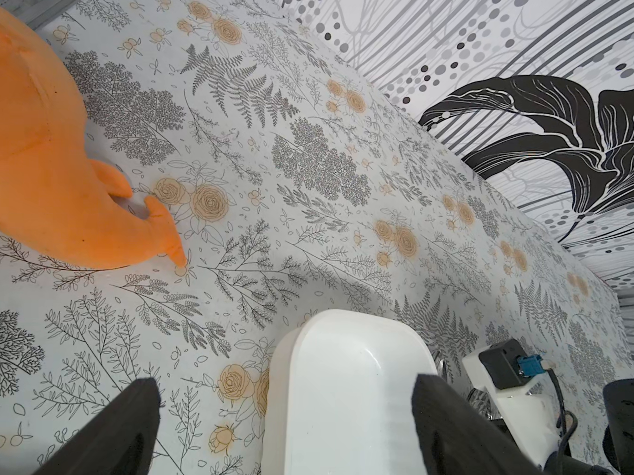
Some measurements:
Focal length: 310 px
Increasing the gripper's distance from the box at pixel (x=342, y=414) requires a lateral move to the left.
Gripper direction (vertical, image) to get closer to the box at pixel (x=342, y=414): down.
